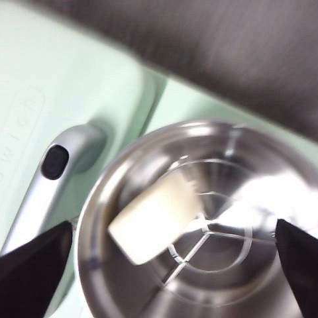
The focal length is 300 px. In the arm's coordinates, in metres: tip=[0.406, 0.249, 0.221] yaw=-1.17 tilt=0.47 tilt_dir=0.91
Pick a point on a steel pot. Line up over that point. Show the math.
Steel pot: at (314, 199)
Where the gripper would land: (200, 207)
Offset right in the picture: about 0.063 m
Offset up in the picture: about 0.010 m
Picture right, in the arm's axes = (cos(yaw), sin(yaw)) = (cos(-1.17), sin(-1.17)) = (0.390, -0.921)
Picture up, in the arm's axes = (-sin(yaw), cos(yaw)) = (0.921, 0.390)
Move = offset right * picture right + offset up * picture up = 0.063 * (0.390, -0.921) + 0.010 * (0.921, 0.390) = (0.034, -0.054) m
Goal = tip + move = (0.406, 0.249) + (0.034, -0.054) = (0.440, 0.195) m
Distance to move = sqrt(0.034^2 + (-0.054)^2) = 0.064 m
Lined up already (within 0.02 m)? 0.064 >= 0.02, so no
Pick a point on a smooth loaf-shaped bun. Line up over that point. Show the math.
Smooth loaf-shaped bun: at (153, 217)
Where the gripper would land: (200, 207)
Offset right in the picture: about -0.026 m
Offset up in the picture: about -0.005 m
Picture right, in the arm's axes = (cos(yaw), sin(yaw)) = (cos(-1.17), sin(-1.17)) = (0.390, -0.921)
Picture up, in the arm's axes = (-sin(yaw), cos(yaw)) = (0.921, 0.390)
Move = offset right * picture right + offset up * picture up = -0.026 * (0.390, -0.921) + (-0.005) * (0.921, 0.390) = (-0.015, 0.022) m
Goal = tip + move = (0.406, 0.249) + (-0.015, 0.022) = (0.391, 0.271) m
Distance to move = sqrt((-0.015)^2 + 0.022^2) = 0.027 m
Lined up already (within 0.02 m)? 0.027 >= 0.02, so no
